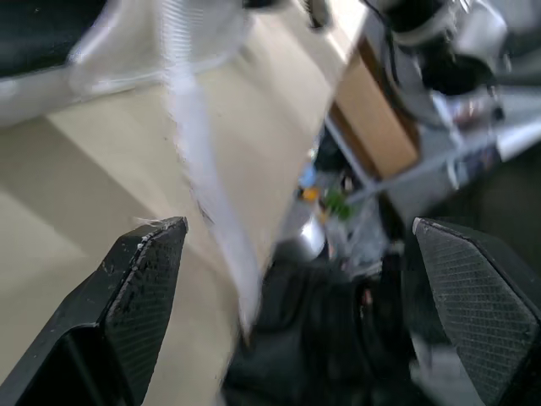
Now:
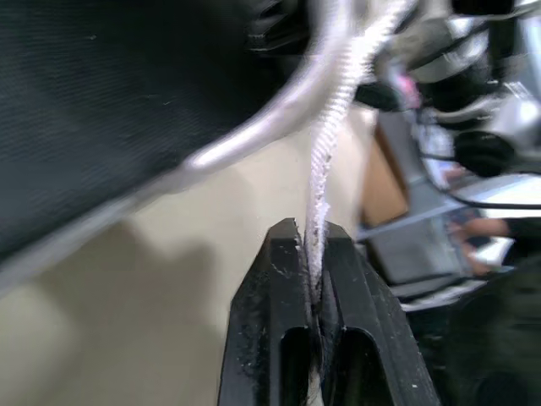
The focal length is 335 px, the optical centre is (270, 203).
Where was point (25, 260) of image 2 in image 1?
out of view
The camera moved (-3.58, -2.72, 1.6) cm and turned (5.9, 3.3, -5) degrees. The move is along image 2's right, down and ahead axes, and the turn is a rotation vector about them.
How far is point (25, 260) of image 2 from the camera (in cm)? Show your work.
Match in image 1: out of view, so can't triangulate
Estimated depth ≈ 6.2 cm
